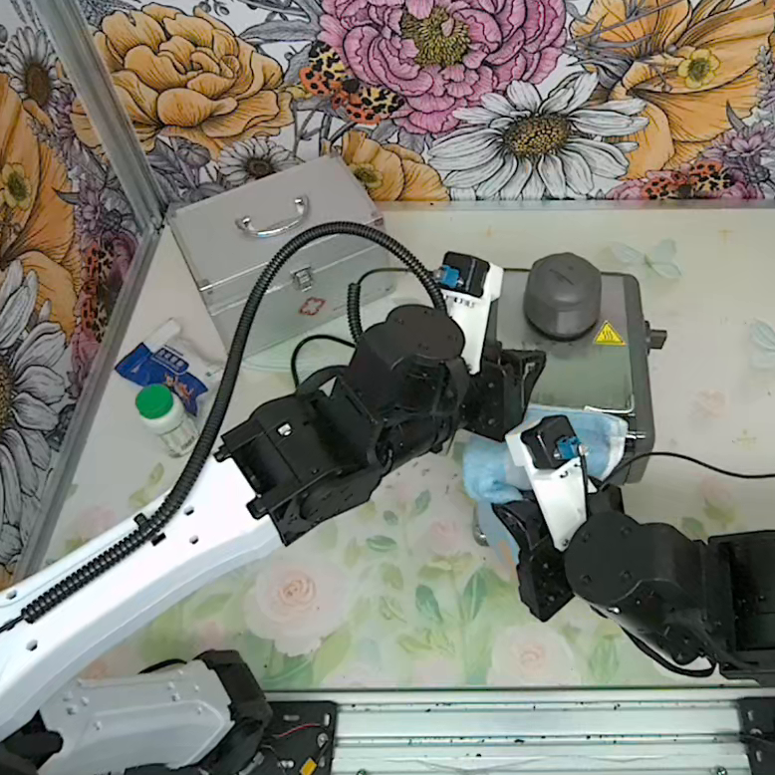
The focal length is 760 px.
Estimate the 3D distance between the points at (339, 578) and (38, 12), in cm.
79.4
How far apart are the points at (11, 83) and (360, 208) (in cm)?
43.8
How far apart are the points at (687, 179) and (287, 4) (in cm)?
67.5
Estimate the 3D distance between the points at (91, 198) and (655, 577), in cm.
98.3
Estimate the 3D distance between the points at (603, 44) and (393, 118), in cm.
32.7
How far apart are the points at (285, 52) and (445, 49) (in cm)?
22.4
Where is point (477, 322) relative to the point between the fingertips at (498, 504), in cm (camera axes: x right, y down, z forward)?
-1.8, -16.1, -5.3
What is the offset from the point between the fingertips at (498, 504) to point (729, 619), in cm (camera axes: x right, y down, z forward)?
14.3, 1.9, -17.6
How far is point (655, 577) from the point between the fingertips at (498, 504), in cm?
23.7
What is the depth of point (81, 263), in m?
1.07
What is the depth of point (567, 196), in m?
1.28
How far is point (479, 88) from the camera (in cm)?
110.4
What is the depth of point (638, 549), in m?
0.45
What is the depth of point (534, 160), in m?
1.22
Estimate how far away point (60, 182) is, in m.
1.02
